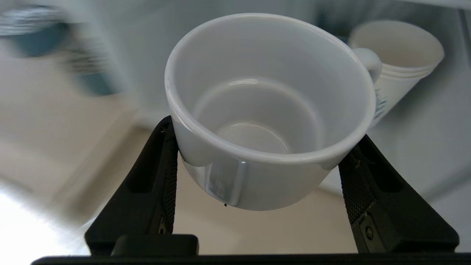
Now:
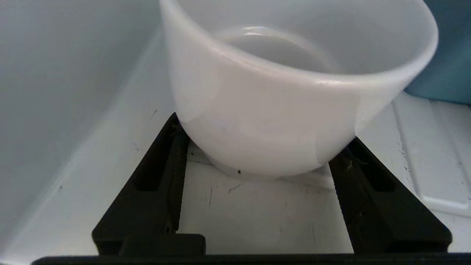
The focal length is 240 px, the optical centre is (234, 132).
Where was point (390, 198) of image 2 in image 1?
on the gripper
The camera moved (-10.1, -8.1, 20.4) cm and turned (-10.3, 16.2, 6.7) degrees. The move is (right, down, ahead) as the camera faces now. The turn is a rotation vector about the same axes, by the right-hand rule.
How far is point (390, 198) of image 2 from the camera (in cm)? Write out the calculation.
Same point in image 1: it moves with the camera, so can't triangulate
Estimated depth ≈ 7.7 cm
